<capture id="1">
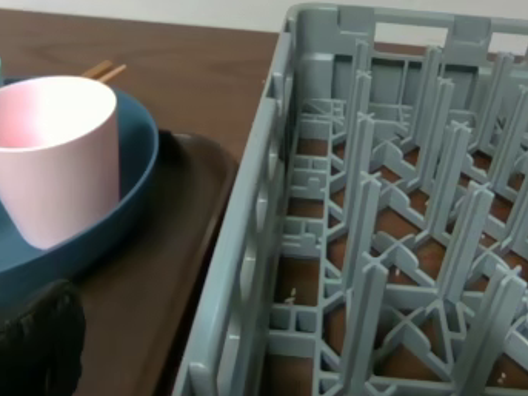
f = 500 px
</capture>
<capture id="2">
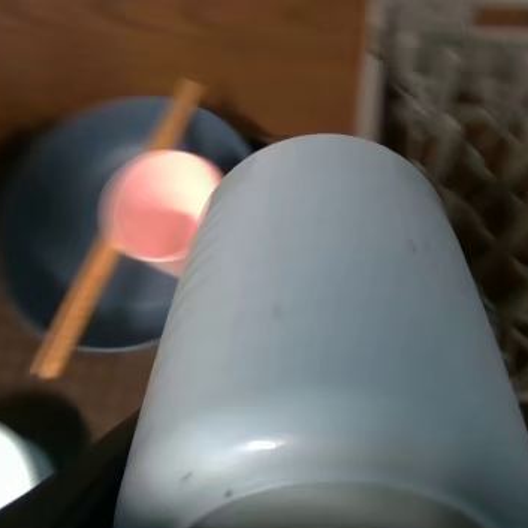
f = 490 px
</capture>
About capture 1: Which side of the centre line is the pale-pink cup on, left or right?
left
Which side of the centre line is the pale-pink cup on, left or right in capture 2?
left
